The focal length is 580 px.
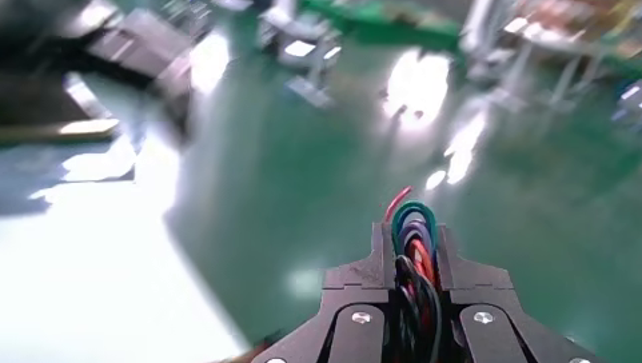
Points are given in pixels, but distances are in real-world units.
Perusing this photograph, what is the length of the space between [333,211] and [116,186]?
3.260 ft

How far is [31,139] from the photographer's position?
66.80 inches

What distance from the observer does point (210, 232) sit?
2258mm

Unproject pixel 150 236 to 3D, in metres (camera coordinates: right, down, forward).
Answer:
(-0.298, 0.100, 1.049)

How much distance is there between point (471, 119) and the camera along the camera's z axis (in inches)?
168.13

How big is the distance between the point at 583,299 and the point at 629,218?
44.90 inches

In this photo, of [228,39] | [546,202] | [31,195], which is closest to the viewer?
[31,195]

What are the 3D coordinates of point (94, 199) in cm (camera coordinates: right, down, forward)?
(-67.9, 5.9, 182.3)

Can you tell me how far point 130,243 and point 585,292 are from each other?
2200 millimetres

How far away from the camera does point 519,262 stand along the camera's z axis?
8.682ft

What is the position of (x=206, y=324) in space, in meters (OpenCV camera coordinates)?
(-0.171, 0.217, 0.878)

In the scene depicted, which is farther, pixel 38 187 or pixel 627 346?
pixel 627 346

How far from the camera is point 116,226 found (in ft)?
3.486

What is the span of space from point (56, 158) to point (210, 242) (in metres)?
0.641

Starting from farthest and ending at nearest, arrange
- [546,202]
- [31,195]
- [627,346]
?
[546,202] > [627,346] > [31,195]

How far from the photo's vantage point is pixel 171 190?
2483mm

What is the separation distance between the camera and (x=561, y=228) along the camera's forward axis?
3.051 metres

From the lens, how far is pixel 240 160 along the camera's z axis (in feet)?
9.296

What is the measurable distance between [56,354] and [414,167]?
8.576 ft

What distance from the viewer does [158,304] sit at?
0.901 m

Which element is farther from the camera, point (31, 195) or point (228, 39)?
point (228, 39)

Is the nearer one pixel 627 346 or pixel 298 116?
pixel 627 346

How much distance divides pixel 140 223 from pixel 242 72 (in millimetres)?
3002
